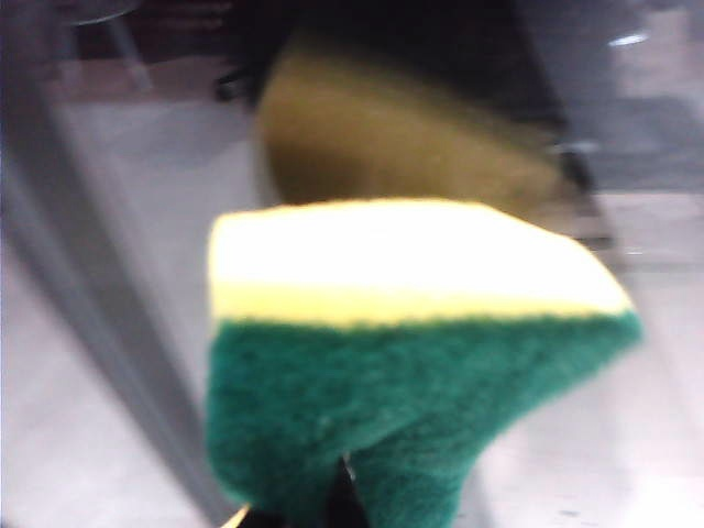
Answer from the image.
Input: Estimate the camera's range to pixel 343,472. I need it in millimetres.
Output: 87 millimetres
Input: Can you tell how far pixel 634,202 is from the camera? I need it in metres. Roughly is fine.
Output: 0.87 metres
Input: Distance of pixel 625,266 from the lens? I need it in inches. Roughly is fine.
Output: 31 inches
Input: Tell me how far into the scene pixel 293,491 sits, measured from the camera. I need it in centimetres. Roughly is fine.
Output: 8 centimetres
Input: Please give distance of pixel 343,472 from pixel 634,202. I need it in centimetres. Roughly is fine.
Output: 92 centimetres
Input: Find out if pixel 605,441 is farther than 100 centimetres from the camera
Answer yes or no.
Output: No
